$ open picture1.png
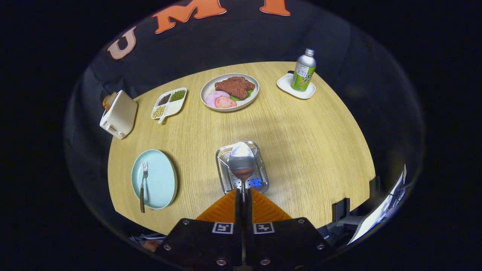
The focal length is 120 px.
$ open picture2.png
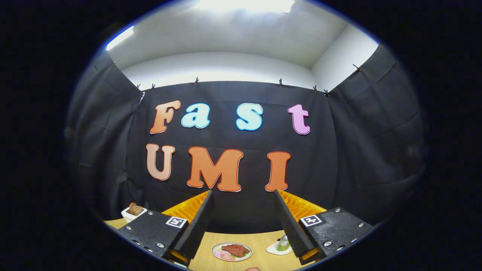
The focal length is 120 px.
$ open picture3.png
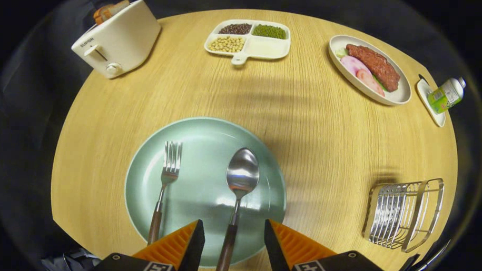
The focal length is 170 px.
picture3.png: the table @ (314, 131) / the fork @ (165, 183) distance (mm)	228
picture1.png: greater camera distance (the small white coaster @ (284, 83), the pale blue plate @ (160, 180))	small white coaster
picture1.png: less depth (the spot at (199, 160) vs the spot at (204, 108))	spot at (199, 160)
